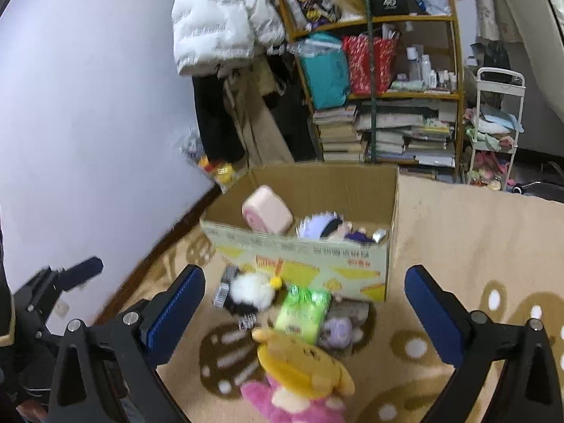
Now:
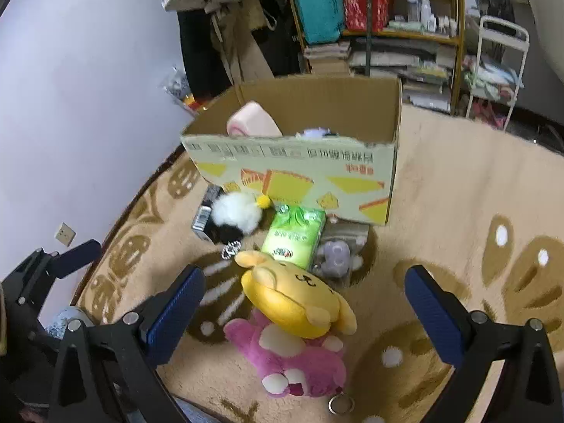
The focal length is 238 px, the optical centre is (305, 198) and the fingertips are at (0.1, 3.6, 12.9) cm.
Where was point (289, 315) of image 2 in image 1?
[297, 381]
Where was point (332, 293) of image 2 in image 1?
[334, 364]
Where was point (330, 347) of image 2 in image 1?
[332, 406]
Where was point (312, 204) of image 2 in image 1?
[319, 286]
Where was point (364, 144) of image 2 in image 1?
[361, 244]
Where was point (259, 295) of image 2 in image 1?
[271, 365]
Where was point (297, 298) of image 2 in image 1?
[304, 369]
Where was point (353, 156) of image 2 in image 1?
[352, 253]
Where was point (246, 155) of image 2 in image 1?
[260, 246]
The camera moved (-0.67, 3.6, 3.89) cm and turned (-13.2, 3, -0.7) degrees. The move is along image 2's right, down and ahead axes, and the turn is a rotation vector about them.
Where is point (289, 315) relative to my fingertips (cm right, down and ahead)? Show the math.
In image 1: (297, 381)
Lens distortion: too large to triangulate
Depth ≈ 16.1 cm
Right of the camera ≈ -1.1 cm
Down from the camera ≈ 8.7 cm
From the fingertips = (right, down, depth) - fingertips = (-1.1, 8.7, 16.1) - (0.1, 3.6, 12.9) = (-1.2, 5.1, 3.2) cm
Is that point where the fingertips would close? no
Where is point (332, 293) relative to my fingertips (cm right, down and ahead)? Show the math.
In image 1: (334, 364)
Lens distortion: too large to triangulate
Depth ≈ 18.4 cm
Right of the camera ≈ 2.2 cm
Down from the camera ≈ 7.8 cm
From the fingertips = (right, down, depth) - fingertips = (2.2, 7.8, 18.4) - (0.1, 3.6, 12.9) = (2.1, 4.2, 5.5) cm
Is that point where the fingertips would close? no
